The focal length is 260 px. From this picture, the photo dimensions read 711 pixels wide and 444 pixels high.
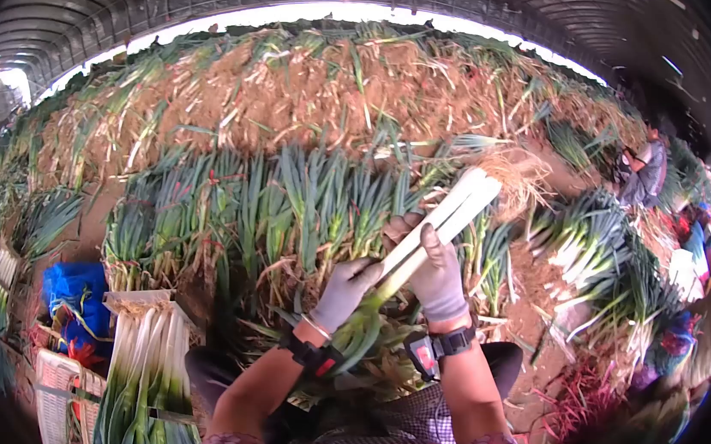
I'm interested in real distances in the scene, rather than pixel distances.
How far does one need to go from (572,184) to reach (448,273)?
79.44 inches

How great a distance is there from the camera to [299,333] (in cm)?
34.0

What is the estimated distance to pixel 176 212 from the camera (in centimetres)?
98.4

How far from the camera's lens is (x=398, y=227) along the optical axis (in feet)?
1.171

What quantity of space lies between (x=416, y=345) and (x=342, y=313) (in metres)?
0.111

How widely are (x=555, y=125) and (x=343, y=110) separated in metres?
2.124

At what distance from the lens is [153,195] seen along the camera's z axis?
3.609 ft

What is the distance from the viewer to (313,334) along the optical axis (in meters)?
0.344

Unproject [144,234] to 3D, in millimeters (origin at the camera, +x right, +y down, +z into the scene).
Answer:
(-924, 80, 883)

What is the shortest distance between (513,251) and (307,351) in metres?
1.089

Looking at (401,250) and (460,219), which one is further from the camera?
(401,250)

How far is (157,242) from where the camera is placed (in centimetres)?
90.8

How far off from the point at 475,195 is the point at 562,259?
3.334 ft

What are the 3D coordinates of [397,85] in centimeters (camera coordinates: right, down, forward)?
(28.1, -89.4, 154.7)

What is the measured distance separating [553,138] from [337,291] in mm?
2528

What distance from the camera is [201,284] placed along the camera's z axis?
0.801 meters

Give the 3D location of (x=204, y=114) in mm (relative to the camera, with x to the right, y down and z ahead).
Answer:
(-943, -648, 1336)

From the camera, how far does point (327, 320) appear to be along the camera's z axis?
13.88 inches

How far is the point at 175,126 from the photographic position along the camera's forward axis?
126.6 cm
